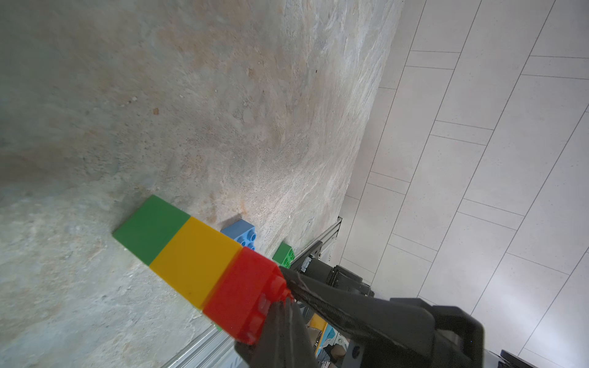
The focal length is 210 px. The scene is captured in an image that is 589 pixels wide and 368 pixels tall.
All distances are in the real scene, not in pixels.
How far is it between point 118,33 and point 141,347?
19.9 centimetres

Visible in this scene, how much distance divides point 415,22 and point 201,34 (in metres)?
0.679

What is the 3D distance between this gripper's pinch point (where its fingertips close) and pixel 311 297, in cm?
2.3

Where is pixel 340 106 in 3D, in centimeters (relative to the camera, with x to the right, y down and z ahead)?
(9.7, -14.5, 36.8)

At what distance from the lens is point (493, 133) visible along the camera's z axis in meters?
0.516

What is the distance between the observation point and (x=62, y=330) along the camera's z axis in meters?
0.112

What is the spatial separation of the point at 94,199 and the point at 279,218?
0.709 ft

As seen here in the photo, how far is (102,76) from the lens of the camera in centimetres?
9.3

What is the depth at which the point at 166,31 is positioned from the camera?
10.9 cm

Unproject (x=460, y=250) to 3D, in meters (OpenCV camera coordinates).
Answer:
(0.504, 0.152, 0.591)

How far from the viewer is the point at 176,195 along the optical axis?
0.146 meters

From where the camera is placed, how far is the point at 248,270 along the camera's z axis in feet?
0.303

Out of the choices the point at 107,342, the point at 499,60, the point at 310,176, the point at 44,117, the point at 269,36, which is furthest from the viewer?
the point at 499,60

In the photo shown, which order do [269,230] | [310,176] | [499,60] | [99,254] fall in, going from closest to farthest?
[99,254]
[269,230]
[310,176]
[499,60]

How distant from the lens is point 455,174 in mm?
565

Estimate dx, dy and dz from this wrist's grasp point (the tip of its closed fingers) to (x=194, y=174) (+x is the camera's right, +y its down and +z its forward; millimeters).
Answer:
(-68, -63, 57)

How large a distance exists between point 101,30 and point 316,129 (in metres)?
0.255

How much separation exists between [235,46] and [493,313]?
86.6 centimetres

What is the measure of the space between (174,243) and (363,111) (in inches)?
21.00

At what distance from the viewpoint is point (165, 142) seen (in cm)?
12.7

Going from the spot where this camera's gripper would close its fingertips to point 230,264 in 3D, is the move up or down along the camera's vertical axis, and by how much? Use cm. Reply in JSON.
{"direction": "up", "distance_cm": 2.0}

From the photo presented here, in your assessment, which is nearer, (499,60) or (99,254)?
(99,254)

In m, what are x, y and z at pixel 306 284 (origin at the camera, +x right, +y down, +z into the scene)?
(0.011, 0.046, 0.111)

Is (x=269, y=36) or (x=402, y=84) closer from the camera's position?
(x=269, y=36)

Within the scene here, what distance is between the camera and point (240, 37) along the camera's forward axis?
0.486ft

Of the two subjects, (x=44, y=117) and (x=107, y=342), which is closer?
(x=44, y=117)

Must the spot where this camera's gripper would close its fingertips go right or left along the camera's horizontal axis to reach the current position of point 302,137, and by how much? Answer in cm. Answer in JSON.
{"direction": "right", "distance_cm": 2.3}
